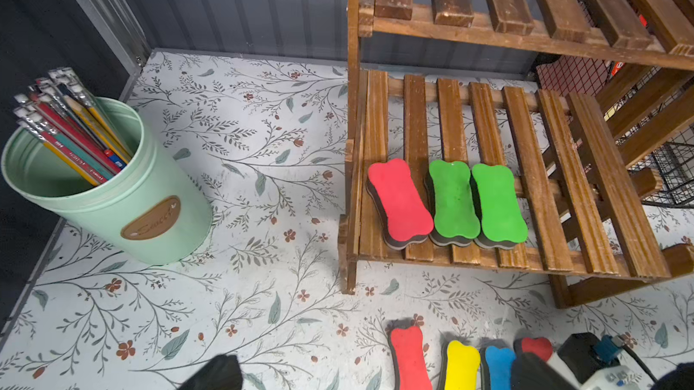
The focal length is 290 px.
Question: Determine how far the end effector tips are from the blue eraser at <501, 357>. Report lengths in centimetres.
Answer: 30.1 cm

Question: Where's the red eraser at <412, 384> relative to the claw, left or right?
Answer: Right

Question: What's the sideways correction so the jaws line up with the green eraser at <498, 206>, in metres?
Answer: Right by 0.107 m

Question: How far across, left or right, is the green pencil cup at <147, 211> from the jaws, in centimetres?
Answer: Left by 21.8 cm

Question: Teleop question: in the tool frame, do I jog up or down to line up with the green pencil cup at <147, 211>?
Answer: Down

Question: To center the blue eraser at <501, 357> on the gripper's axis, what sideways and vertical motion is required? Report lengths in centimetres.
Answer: Right by 14.9 cm, then down by 20.8 cm

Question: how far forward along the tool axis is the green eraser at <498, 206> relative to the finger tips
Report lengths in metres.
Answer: 0.153 m

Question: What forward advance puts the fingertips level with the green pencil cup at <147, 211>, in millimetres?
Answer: 186 mm

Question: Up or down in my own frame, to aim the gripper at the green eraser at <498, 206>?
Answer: Down

